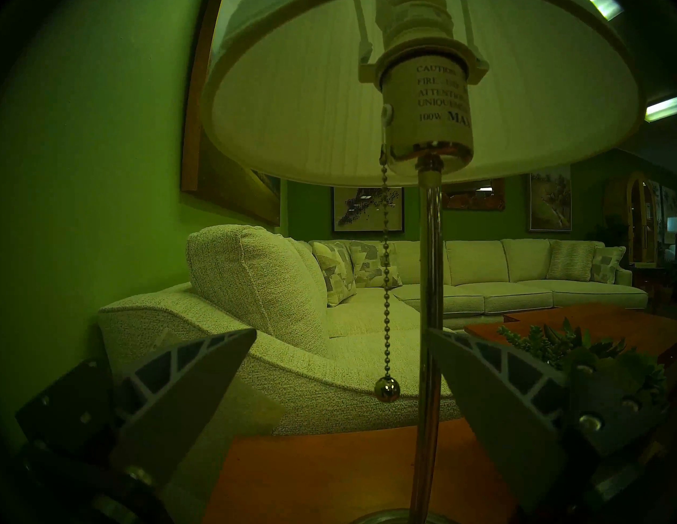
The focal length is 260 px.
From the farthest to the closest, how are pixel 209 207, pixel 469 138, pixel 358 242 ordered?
pixel 358 242 → pixel 209 207 → pixel 469 138

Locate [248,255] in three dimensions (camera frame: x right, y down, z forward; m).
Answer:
(-0.174, -0.012, 0.496)

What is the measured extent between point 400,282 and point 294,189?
4.761ft

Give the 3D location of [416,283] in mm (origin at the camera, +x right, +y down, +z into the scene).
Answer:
(757, 210, 2486)

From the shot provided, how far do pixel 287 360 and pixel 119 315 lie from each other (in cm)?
29.1

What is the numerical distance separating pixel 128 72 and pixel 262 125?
1.892 ft

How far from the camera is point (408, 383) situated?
454 millimetres

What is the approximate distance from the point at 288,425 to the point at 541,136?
1.536ft

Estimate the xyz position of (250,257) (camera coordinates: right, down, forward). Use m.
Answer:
(-0.172, -0.009, 0.499)

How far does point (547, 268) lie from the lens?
254.9 centimetres

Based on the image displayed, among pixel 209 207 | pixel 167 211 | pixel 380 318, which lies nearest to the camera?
pixel 167 211

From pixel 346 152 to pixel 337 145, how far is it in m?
0.01

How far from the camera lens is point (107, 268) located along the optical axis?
42.5 centimetres

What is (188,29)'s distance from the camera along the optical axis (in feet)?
2.05

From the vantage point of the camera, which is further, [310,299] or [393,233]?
[393,233]

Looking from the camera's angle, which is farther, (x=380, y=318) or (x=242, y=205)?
(x=380, y=318)

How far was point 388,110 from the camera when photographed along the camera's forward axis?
0.13 meters

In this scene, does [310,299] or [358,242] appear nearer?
[310,299]

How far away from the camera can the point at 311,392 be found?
398 mm

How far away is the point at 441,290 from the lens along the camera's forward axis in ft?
0.44

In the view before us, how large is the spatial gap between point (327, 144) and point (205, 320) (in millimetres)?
346

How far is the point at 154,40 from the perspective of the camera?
485 mm

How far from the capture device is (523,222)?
290.7 cm
